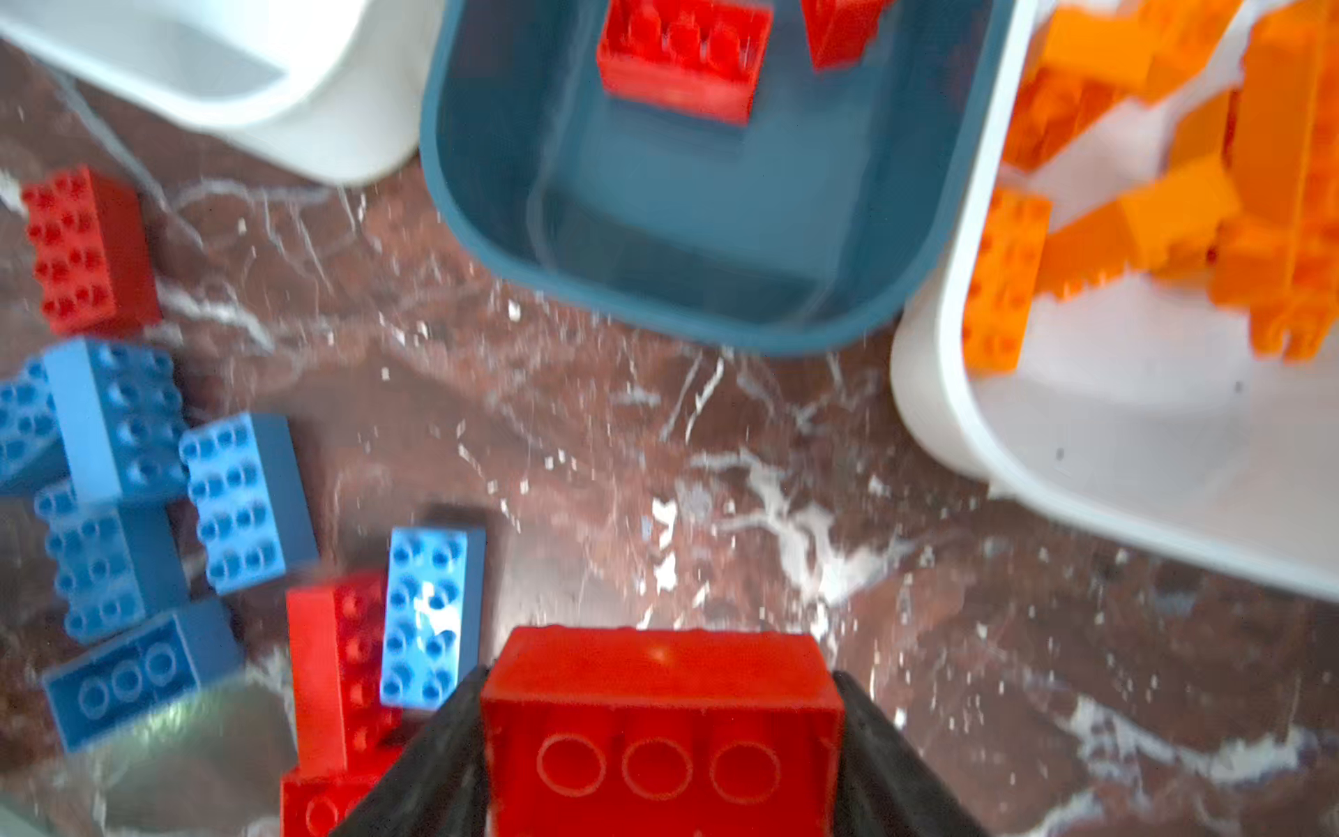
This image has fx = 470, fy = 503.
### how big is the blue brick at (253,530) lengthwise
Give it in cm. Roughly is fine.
close to 6 cm

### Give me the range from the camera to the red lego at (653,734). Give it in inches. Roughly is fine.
Its depth is about 3 in.

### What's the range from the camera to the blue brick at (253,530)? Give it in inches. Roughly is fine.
About 8 in from the camera.

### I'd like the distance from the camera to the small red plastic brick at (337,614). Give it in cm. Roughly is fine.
About 18 cm from the camera.

